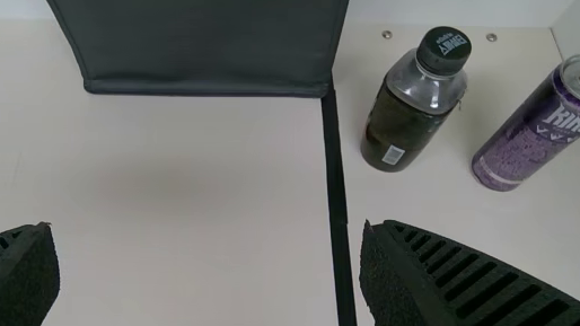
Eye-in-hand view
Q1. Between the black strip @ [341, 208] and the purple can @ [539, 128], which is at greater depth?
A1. the black strip

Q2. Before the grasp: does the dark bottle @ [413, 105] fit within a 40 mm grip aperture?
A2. no

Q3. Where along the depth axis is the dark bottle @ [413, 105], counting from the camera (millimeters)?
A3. 395 mm

